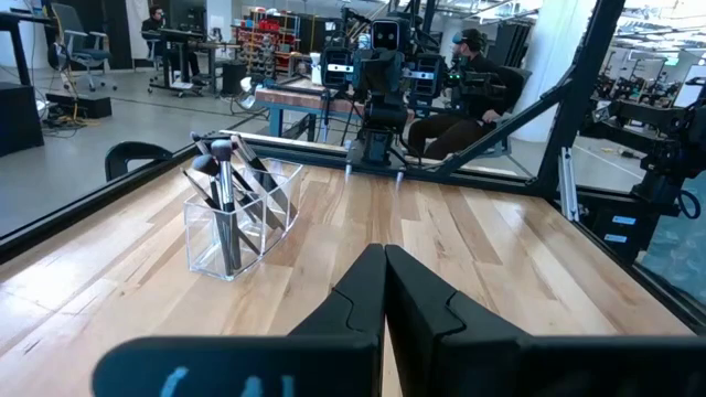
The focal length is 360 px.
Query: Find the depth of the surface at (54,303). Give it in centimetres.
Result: 30.8 centimetres
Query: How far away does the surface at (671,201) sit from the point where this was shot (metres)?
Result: 0.738 metres
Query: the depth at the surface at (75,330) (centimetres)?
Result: 28.5 centimetres
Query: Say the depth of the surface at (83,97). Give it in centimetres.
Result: 345.5 centimetres
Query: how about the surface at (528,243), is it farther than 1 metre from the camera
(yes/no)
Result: no
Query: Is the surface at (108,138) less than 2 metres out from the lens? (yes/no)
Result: no
